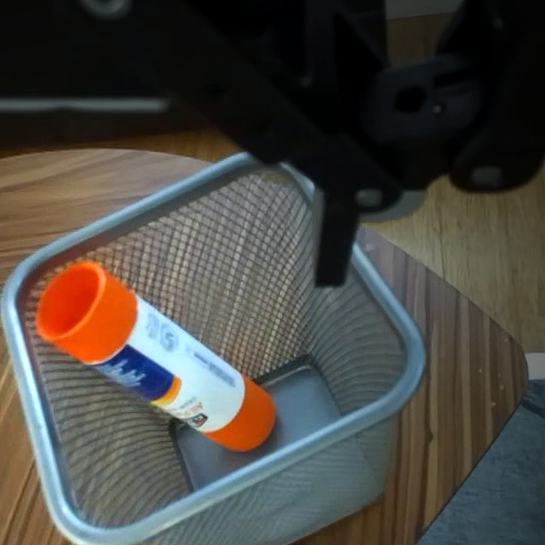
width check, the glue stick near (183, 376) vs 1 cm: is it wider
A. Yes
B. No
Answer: A. Yes
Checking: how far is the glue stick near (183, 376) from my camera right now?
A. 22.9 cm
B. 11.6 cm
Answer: A. 22.9 cm
